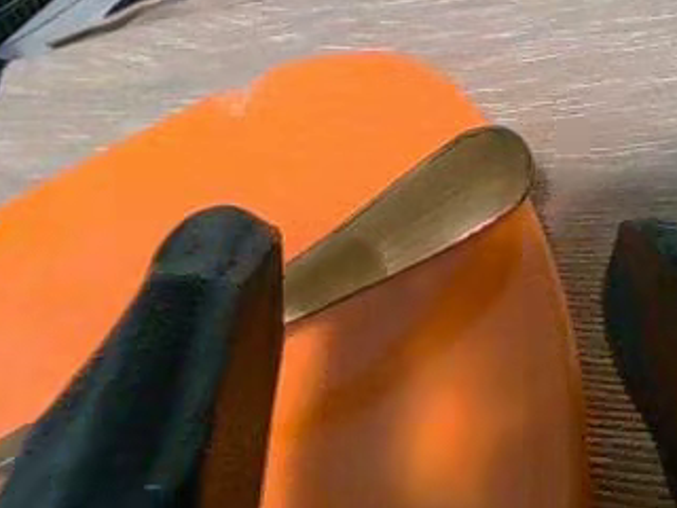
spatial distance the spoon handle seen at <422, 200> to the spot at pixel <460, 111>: 32 millimeters
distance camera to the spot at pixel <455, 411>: 113 millimeters
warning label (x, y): not found
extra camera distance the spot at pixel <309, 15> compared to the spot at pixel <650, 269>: 165 millimeters
